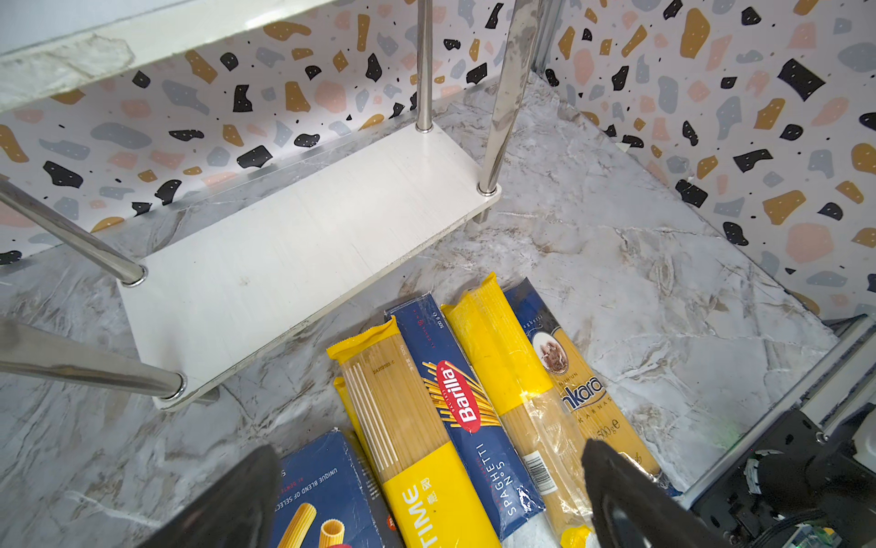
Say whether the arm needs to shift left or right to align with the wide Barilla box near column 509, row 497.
Right
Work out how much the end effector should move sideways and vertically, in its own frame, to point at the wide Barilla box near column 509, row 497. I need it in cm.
Right: 8.0 cm, down: 24.1 cm
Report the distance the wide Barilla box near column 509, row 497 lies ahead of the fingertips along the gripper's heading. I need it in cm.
12.9 cm
